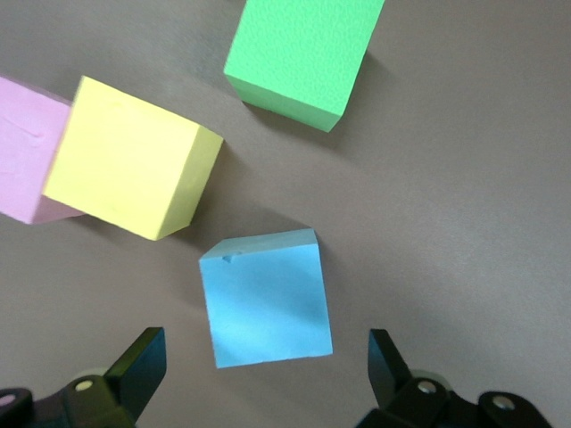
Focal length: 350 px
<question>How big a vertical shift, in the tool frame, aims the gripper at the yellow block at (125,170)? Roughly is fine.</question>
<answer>Up by 85 mm.</answer>
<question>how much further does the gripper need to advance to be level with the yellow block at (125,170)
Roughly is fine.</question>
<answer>11 mm.</answer>
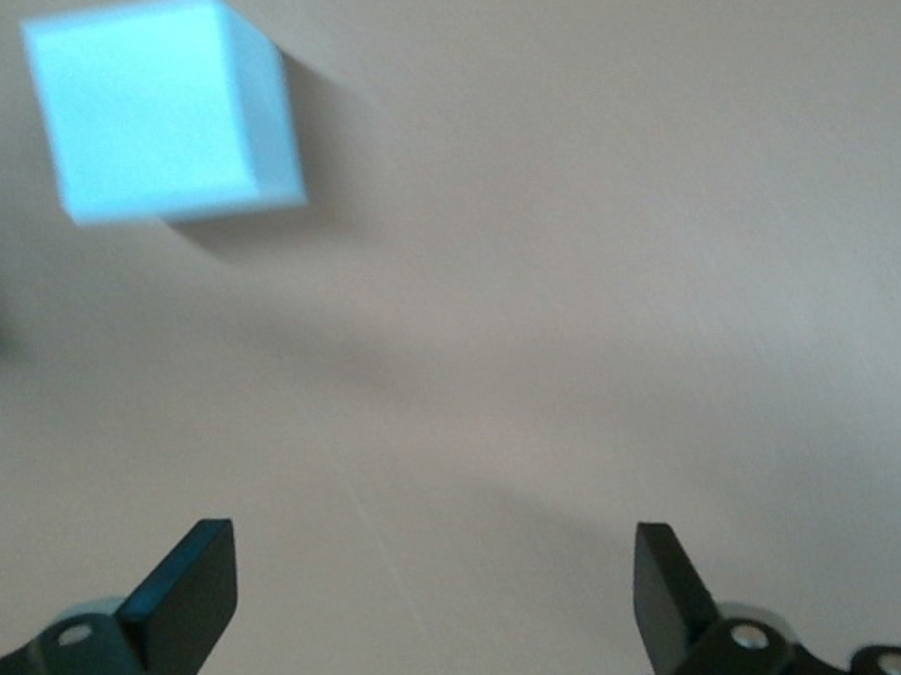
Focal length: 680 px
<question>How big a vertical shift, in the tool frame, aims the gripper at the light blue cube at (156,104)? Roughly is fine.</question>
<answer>Up by 119 mm.</answer>
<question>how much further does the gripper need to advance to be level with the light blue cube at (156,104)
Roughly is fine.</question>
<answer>53 mm.</answer>
